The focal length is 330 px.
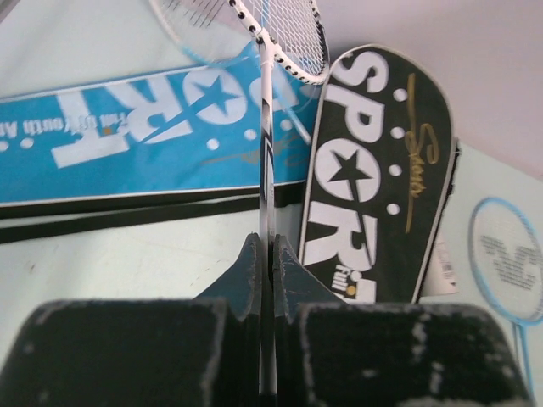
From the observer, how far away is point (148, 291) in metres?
0.388

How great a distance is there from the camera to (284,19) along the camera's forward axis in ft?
0.771

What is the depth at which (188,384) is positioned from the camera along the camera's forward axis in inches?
1.19

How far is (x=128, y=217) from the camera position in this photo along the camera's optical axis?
405 mm

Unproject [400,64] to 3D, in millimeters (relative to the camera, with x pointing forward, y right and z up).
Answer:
(553, 214, 234)

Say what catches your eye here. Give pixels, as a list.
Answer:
- racket shaft (266,162)

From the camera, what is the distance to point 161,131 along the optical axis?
0.449 meters

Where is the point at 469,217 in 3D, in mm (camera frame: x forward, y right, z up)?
(624, 373, -26)

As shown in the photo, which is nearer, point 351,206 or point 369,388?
point 369,388

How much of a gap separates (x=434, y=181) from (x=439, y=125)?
105mm

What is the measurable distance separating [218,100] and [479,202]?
1.760 ft

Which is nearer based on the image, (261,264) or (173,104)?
(261,264)

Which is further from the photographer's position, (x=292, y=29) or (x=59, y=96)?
(x=59, y=96)

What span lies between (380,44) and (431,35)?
0.253ft

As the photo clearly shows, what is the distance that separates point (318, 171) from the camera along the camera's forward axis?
1.487ft

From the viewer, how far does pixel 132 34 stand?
48.8 centimetres

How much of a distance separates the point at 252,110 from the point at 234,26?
0.569ft

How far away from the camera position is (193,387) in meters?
0.030
